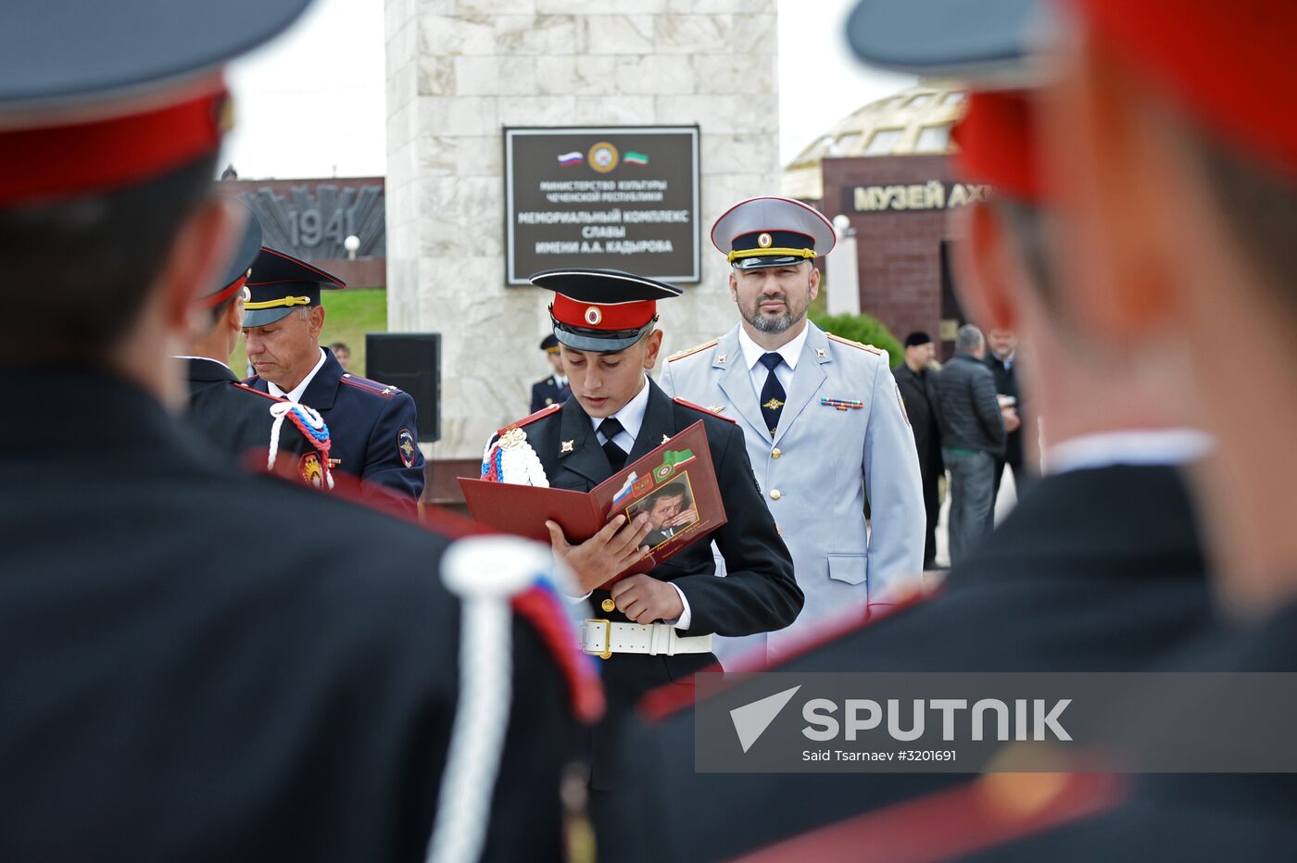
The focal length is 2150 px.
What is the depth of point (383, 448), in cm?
464.7
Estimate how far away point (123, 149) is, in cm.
192.6
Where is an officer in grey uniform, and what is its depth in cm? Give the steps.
Position in the image: (810, 422)
Opposite edges: (748, 201), (864, 609)
Apparent span = √((864 − 748)² + (609 − 201)²) = 424 px
Real span ≈ 87.6 cm
Distance from the camera = focal length × real span / apparent span = 2150 × 87.6 / 424 = 444.2 cm
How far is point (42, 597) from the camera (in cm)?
192.5
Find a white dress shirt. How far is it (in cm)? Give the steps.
Position in the image: (626, 444)
Opposite edges: (624, 406), (681, 629)
Apparent span = √((681 − 624)² + (629 − 406)²) = 230 px
Real span ≈ 41.4 cm
Distance from the camera = focal length × real span / apparent span = 2150 × 41.4 / 230 = 387.0 cm
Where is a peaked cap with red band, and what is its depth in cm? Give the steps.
Position in the image: (602, 306)
Opposite edges: (529, 280), (678, 295)
Apparent span = √((678 − 529)² + (295 − 280)²) = 150 px
Real span ≈ 27.5 cm
Distance from the camera = focal length × real span / apparent span = 2150 × 27.5 / 150 = 394.2 cm
